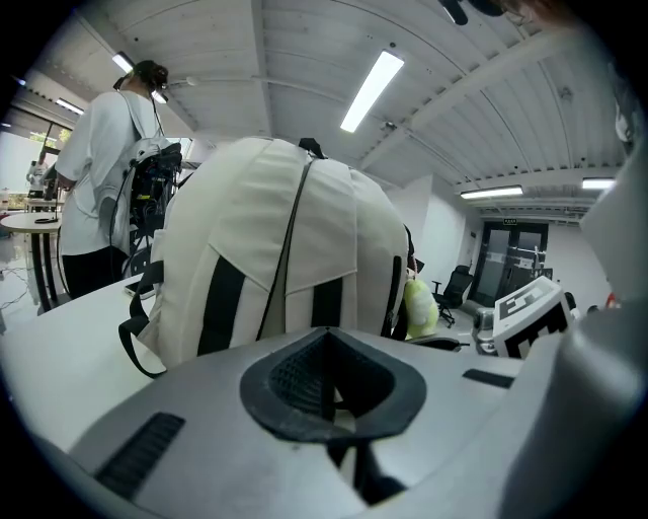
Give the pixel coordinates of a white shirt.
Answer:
(95,152)

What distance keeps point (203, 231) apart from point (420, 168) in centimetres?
379.4

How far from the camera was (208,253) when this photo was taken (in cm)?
11.0

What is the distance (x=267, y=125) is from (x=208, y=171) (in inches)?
121.84

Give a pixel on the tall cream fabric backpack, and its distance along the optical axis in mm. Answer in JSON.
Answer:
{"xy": [284, 234], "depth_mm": 135}

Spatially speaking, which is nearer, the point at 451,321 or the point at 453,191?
the point at 451,321

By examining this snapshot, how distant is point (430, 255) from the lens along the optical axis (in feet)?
9.55

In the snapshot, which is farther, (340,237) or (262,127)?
(262,127)

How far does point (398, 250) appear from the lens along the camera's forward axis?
0.613 feet

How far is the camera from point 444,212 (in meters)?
2.88

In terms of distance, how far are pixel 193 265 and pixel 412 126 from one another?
2571 mm

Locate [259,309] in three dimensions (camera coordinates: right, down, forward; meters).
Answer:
(-0.054, 0.045, 0.116)

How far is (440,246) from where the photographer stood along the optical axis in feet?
9.73

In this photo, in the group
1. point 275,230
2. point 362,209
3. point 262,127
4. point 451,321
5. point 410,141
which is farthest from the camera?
point 451,321

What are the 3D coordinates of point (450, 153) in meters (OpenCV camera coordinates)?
(2.144, -1.750, 1.909)

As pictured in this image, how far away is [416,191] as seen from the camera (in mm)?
3081

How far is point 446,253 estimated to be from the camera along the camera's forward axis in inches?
119.52

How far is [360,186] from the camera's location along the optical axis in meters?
0.24

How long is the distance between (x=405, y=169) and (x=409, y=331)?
3.77m
